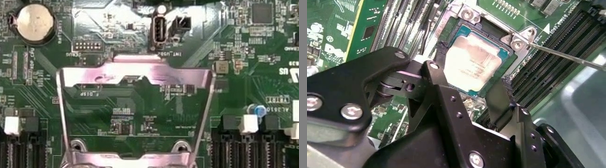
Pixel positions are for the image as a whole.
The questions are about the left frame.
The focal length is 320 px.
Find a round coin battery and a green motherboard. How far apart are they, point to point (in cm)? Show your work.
Round coin battery: pixel (35, 26), depth ≈ 16.7 cm
Green motherboard: pixel (272, 48), depth ≈ 17.1 cm
Offset across the image ≈ 12.7 cm
Depth offset = 17.1 − 16.7 = 0.4 cm
Total distance = √(offset across the image² + depth offset²) = √(12.7² + 0.4²) = 12.7 cm
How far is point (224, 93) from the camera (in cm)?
17.0
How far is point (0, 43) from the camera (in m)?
0.173
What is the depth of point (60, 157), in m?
0.168
